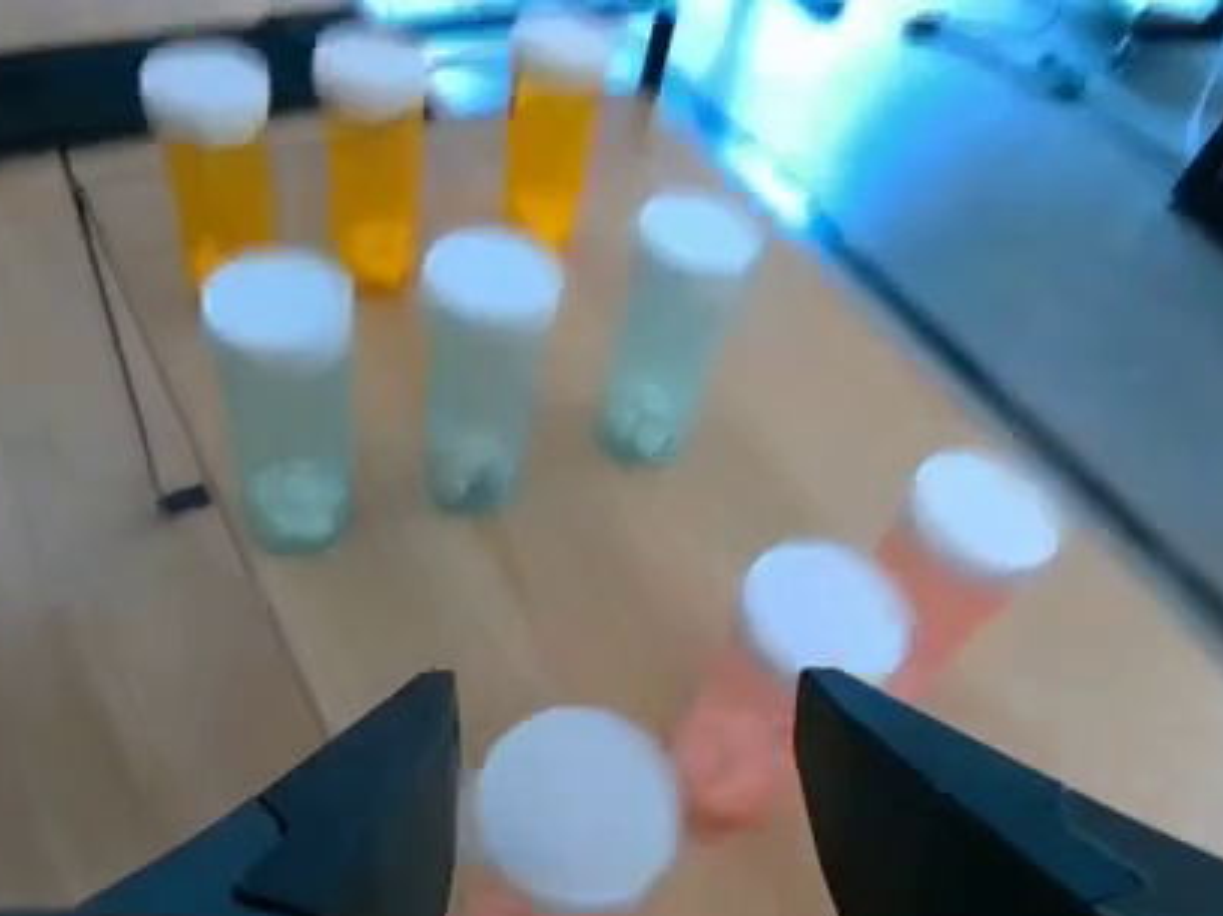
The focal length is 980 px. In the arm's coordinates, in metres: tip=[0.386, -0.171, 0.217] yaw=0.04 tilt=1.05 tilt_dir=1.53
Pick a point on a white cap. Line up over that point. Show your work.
White cap: pixel (575, 794)
Spot straight below the gripper: (612, 788)
Error right in the picture ≈ -0.004 m
Error up in the picture ≈ -0.001 m
Picture right, in the arm's axes = (cos(yaw), sin(yaw)) = (cos(0.04), sin(0.04)) = (0.999, 0.040)
Picture up, in the arm's axes = (-sin(yaw), cos(yaw)) = (-0.040, 0.999)
Move = error right × picture right + error up × picture up = -0.004 × (0.999, 0.040) + (-0.001) × (-0.040, 0.999) = (-0.004, -0.001) m
Goal = tip + move = (0.386, -0.171) + (-0.004, -0.001) = (0.382, -0.172) m
Length of the move = √((-0.004)² + (-0.001)²) = 0.004 m
Already lined up (within 0.02 m)? 0.004 < 0.02, so yes
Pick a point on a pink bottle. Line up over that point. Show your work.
Pink bottle: pixel (821, 605)
Spot straight below the gripper: (612, 788)
Error right in the picture ≈ 0.034 m
Error up in the picture ≈ 0.032 m
Picture right, in the arm's axes = (cos(yaw), sin(yaw)) = (cos(0.04), sin(0.04)) = (0.999, 0.040)
Picture up, in the arm's axes = (-sin(yaw), cos(yaw)) = (-0.040, 0.999)
Move = error right × picture right + error up × picture up = 0.034 × (0.999, 0.040) + 0.032 × (-0.040, 0.999) = (0.033, 0.033) m
Goal = tip + move = (0.386, -0.171) + (0.033, 0.033) = (0.419, -0.138) m
Length of the move = √(0.033² + 0.033²) = 0.047 m
Already lined up (within 0.02 m)? 0.047 ≥ 0.02, so no
